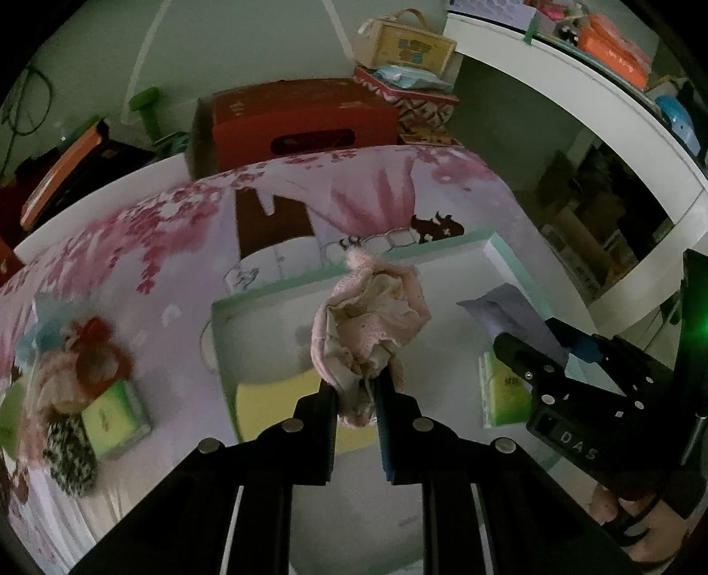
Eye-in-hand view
### When you look at this picture and think about how far things are from the camera, which would you say is nearer, the pink floral cover at (177,230) or the red cardboard box at (301,120)?
the pink floral cover

### Estimate how far from the lens the point at (121,252) is. Use mm.
approximately 233 mm

### What's the length of the vector from the point at (186,197) to the pink floral cover at (177,230)? Use mm.
approximately 61 mm

